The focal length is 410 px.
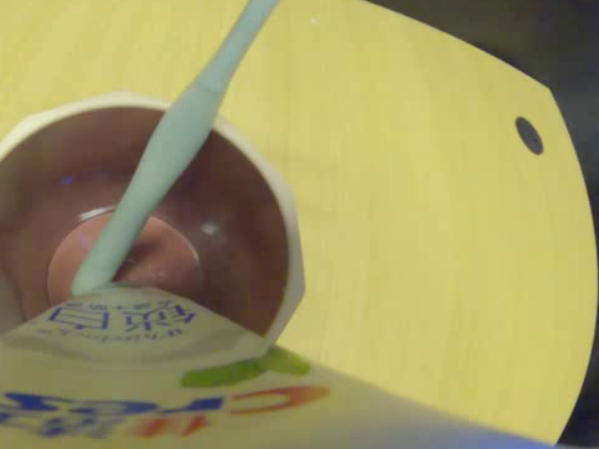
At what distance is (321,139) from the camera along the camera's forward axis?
1.012 ft

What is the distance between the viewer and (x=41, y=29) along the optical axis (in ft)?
0.801

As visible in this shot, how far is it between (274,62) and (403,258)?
20.8 cm

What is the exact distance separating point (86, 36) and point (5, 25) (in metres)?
0.080

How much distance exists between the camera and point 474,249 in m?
0.338

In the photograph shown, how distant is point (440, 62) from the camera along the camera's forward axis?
1.371 ft

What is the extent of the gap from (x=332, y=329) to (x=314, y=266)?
5.0 cm

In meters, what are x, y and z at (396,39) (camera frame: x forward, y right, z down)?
(0.401, 0.129, -0.222)

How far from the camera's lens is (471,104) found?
41.0 centimetres

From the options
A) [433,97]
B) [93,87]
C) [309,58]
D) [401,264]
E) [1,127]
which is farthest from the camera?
[433,97]

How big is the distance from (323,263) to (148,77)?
0.200 m

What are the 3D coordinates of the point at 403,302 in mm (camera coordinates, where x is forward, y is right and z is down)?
(292, 83, 64)

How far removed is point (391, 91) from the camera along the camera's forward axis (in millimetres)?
362

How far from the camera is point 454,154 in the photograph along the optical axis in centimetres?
36.6

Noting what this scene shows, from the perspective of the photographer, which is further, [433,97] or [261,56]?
[433,97]

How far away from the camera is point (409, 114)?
359 millimetres

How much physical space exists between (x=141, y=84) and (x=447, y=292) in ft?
0.992

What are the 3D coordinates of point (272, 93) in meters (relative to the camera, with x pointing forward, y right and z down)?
(0.306, -0.017, -0.117)

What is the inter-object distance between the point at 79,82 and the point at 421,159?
0.292 m

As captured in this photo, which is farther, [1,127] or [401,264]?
[401,264]

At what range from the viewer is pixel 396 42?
398 millimetres

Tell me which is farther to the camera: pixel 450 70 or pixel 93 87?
pixel 450 70

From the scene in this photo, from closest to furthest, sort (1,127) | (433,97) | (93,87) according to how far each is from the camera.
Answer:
(1,127) < (93,87) < (433,97)
